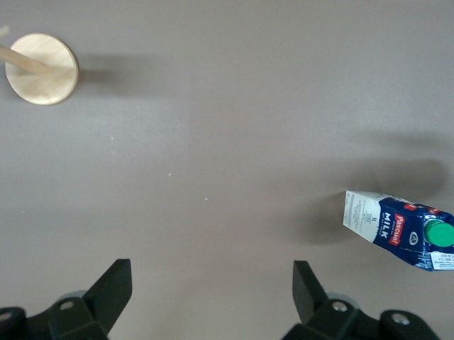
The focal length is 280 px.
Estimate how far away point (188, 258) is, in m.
0.55
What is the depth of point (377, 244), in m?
0.43
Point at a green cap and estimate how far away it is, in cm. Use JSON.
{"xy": [438, 231], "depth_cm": 34.6}
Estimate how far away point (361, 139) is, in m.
0.53
